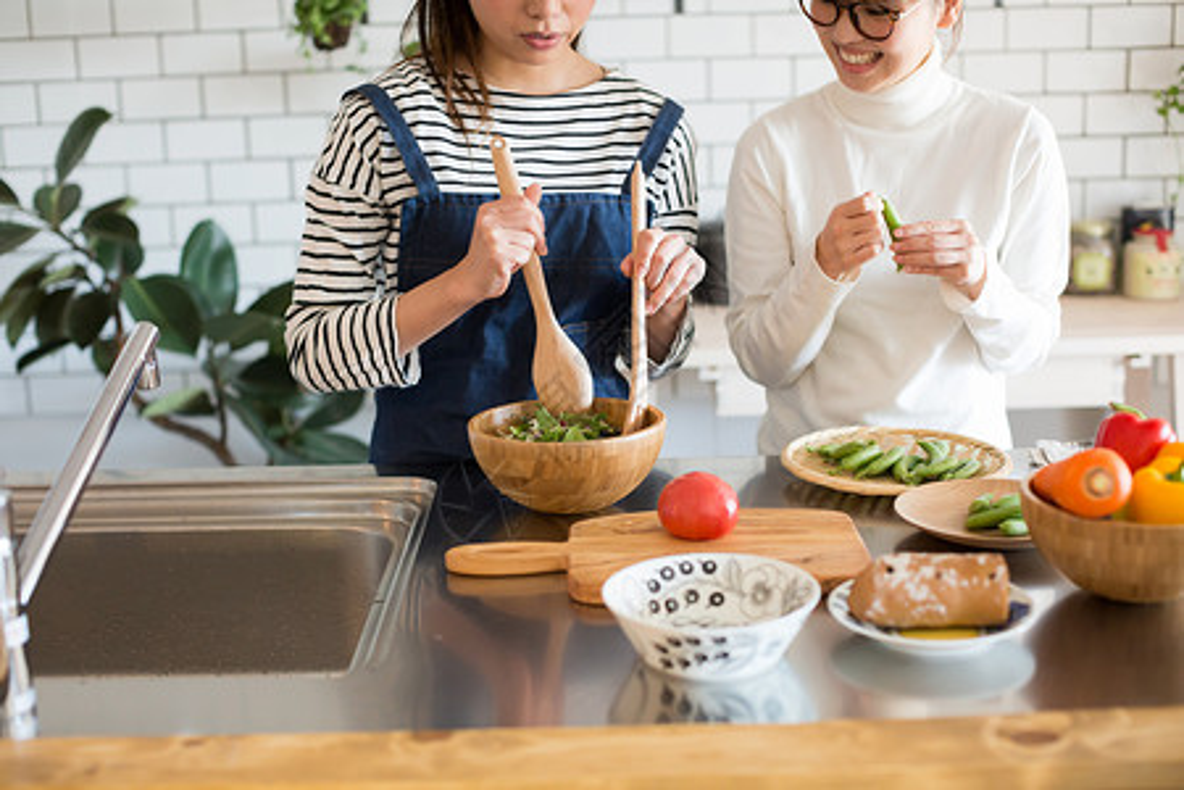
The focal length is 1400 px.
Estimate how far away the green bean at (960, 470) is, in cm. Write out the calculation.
Edge pixels: (945, 480), (980, 461)
Physical size: about 4.9 cm
Size in the image = sqrt((980 - 945)^2 + (480 - 461)^2) = 40 px
Depth = focal length * physical size / size in the image = 1400 * 4.9 / 40 = 171.5 cm
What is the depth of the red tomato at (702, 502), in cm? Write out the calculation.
Edge pixels: (657, 506), (739, 506)
Physical size: about 8.7 cm
Size in the image = 739 - 657 = 82 px
Depth = focal length * physical size / size in the image = 1400 * 8.7 / 82 = 148.5 cm
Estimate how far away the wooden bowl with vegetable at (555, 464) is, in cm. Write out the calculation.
Edge pixels: (470, 448), (664, 442)
Physical size: about 21.7 cm
Size in the image = sqrt((664 - 470)^2 + (448 - 442)^2) = 194 px
Depth = focal length * physical size / size in the image = 1400 * 21.7 / 194 = 156.6 cm
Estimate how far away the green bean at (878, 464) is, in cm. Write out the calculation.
Edge pixels: (860, 477), (904, 446)
Physical size: about 6.6 cm
Size in the image = sqrt((904 - 860)^2 + (477 - 446)^2) = 54 px
Depth = focal length * physical size / size in the image = 1400 * 6.6 / 54 = 171.1 cm
